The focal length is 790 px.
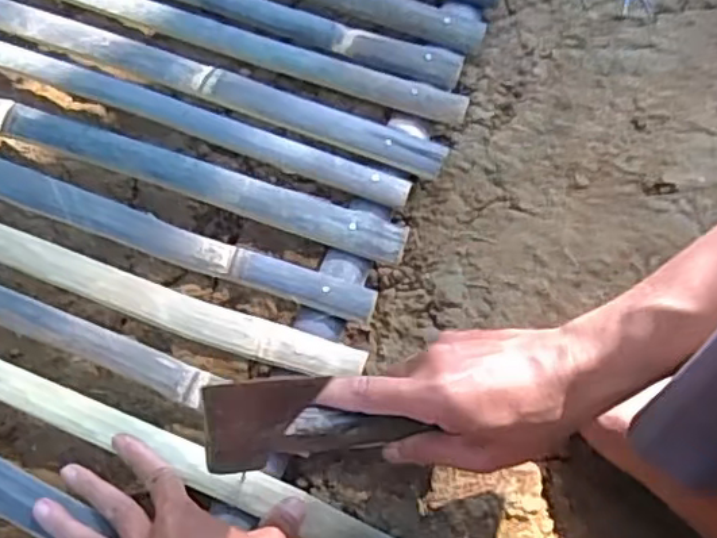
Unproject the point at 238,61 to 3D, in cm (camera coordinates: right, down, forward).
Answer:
(-10.8, -17.6, 68.8)

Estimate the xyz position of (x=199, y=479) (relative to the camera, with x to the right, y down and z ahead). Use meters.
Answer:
(-0.108, 0.141, 0.507)

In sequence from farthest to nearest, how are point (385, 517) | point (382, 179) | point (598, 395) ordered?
point (382, 179)
point (385, 517)
point (598, 395)

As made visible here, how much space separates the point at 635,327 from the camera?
1.466 ft

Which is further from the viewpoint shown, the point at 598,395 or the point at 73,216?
the point at 73,216

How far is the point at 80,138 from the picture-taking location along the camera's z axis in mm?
620

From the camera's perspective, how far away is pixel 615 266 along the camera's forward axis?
65.3 centimetres

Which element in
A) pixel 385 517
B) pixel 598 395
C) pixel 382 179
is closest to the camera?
pixel 598 395

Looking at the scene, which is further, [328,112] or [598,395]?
[328,112]

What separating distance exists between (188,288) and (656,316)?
0.34 metres

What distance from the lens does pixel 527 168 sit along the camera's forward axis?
69.6 cm

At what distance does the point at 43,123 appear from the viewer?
619 millimetres

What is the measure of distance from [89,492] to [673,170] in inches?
21.18

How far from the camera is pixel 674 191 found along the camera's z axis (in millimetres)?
697

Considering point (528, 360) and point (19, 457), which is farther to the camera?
point (19, 457)

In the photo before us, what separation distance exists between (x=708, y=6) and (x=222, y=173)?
0.53m

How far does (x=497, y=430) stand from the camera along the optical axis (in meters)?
0.45

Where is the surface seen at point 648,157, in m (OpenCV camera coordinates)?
(0.239, -0.091, 0.720)

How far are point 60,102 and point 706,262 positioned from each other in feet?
1.76

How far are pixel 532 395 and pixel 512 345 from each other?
35 mm

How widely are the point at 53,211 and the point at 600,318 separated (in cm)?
39.8

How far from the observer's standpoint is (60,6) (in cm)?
69.3

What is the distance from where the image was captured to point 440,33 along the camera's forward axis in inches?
28.45
